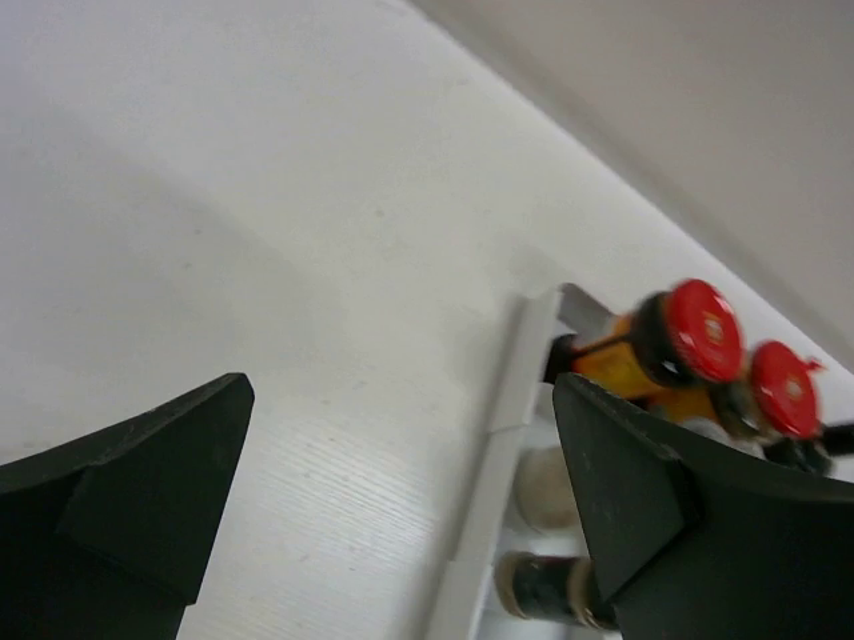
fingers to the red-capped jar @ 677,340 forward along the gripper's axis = 10.5 cm.
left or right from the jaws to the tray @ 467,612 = Right.
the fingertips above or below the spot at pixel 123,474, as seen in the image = Above.
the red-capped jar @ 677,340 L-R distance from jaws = Right 15.7 cm.
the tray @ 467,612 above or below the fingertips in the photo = Below.
